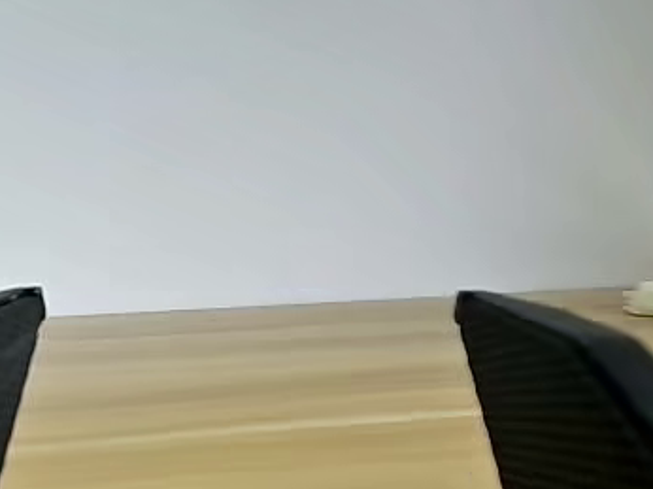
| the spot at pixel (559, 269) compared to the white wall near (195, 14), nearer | The white wall near (195, 14) |
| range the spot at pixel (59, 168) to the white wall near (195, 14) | 231 millimeters |
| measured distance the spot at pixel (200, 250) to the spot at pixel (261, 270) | 79 millimeters |
